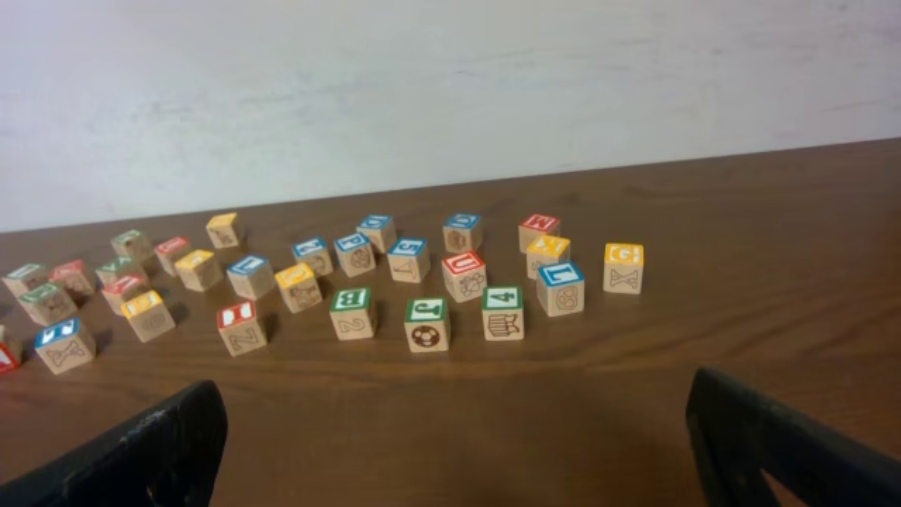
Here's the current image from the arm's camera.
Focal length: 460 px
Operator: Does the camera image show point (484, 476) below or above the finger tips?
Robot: Below.
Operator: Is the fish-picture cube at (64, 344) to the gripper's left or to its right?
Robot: Left.
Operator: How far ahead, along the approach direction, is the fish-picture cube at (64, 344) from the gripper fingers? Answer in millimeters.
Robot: 236mm.
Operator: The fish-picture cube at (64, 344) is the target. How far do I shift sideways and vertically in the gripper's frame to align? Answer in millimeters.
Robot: Left by 319mm, then down by 156mm.
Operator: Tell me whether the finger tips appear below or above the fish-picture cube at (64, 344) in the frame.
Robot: Below.
